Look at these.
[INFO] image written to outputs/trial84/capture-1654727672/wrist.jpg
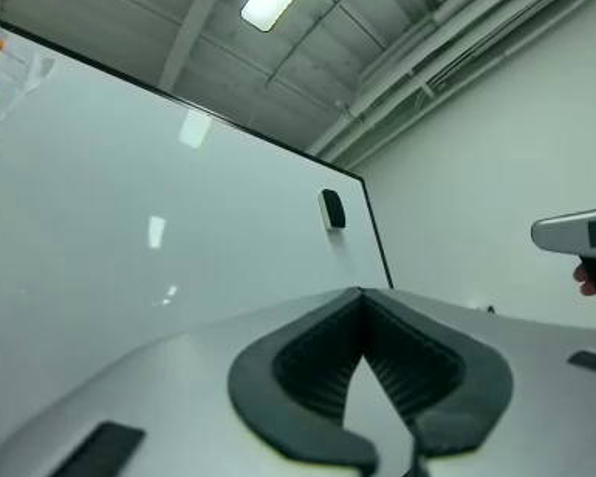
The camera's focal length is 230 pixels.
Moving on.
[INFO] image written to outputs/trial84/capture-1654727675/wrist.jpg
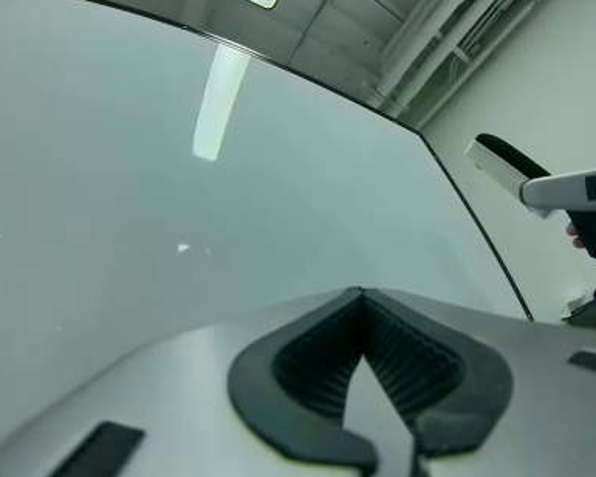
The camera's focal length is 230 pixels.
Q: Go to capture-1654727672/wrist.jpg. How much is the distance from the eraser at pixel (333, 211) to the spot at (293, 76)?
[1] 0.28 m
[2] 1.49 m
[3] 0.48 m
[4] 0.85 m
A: [2] 1.49 m
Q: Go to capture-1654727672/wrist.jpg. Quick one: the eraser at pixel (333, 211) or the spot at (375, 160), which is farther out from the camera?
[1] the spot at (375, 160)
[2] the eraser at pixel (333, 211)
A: [1] the spot at (375, 160)
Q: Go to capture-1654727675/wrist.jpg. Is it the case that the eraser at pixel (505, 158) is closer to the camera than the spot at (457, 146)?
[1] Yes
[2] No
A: [1] Yes
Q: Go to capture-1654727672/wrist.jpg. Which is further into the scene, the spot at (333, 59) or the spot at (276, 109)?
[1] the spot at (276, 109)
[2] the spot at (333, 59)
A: [1] the spot at (276, 109)
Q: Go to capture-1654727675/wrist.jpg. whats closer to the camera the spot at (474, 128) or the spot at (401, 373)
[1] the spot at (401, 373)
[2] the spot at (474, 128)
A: [1] the spot at (401, 373)
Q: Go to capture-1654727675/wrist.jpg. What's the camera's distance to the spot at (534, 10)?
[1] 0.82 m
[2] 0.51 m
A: [2] 0.51 m
